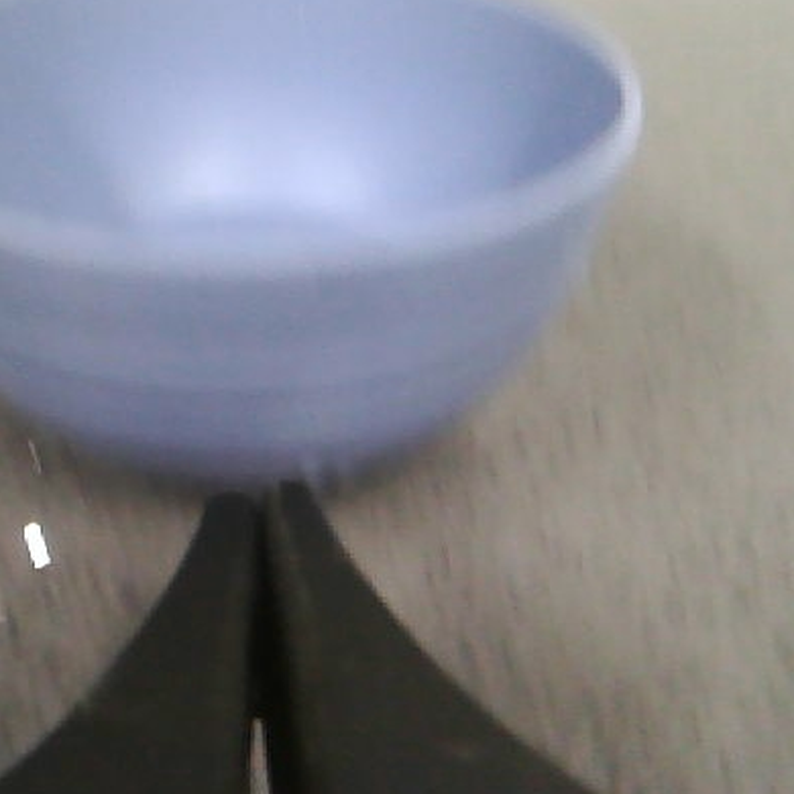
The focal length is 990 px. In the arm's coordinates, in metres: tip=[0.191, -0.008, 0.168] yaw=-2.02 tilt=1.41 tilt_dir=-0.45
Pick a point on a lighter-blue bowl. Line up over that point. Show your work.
Lighter-blue bowl: pixel (241, 220)
Going straight down, the gripper lands: below the picture
Error right in the picture ≈ -0.004 m
Error up in the picture ≈ 0.163 m
Picture right, in the arm's axes = (cos(yaw), sin(yaw)) = (cos(-2.02), sin(-2.02)) = (-0.434, -0.901)
Picture up, in the arm's axes = (-sin(yaw), cos(yaw)) = (0.901, -0.434)
Move = error right * picture right + error up * picture up = -0.004 * (-0.434, -0.901) + 0.163 * (0.901, -0.434) = (0.149, -0.067) m
New position = tip + move = (0.191, -0.008) + (0.149, -0.067) = (0.340, -0.075) m
Length of the move = sqrt(0.149^2 + (-0.067)^2) = 0.163 m
Lined up before the move (within 0.02 m)? 0.163 >= 0.02, so no
